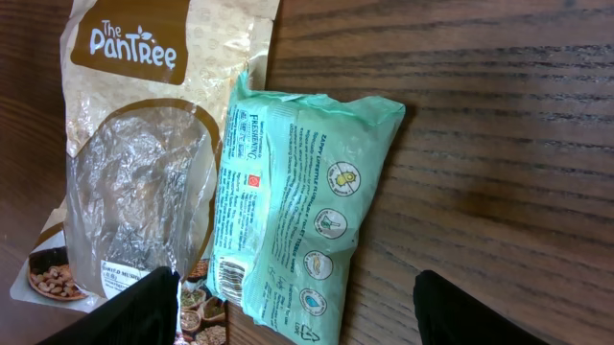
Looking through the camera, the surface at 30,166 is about 30.3 centimeters away.
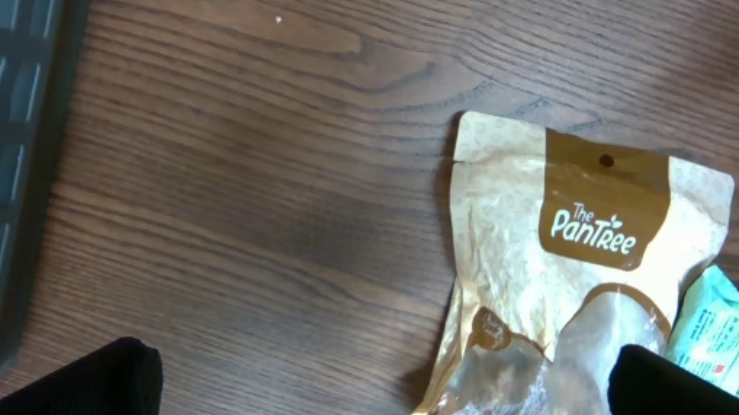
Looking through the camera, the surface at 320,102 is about 24.8 centimeters away.
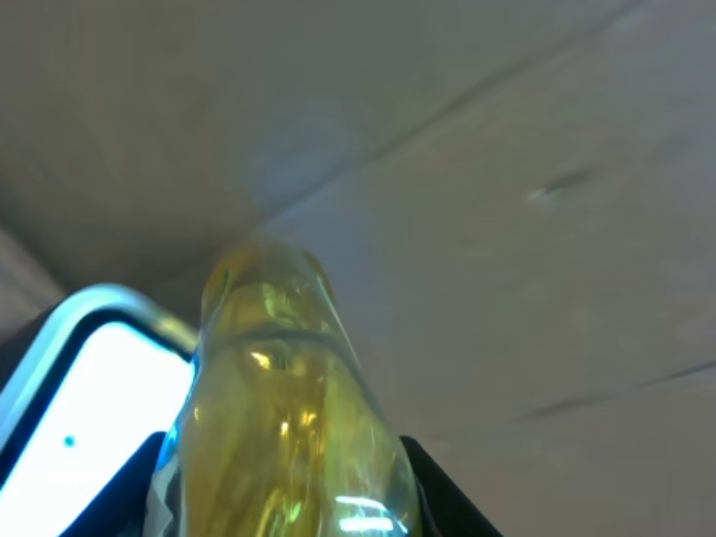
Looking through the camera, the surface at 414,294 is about 23.0 centimeters away.
